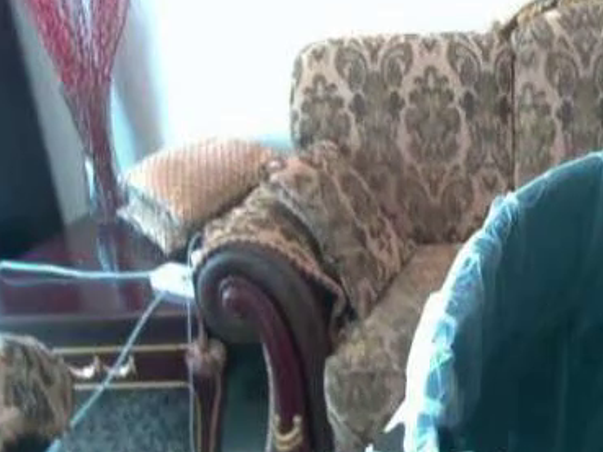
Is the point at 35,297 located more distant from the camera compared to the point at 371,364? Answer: Yes
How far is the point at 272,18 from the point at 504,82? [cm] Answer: 90 cm
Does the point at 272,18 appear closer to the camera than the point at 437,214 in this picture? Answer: No
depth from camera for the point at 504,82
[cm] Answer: 168 cm
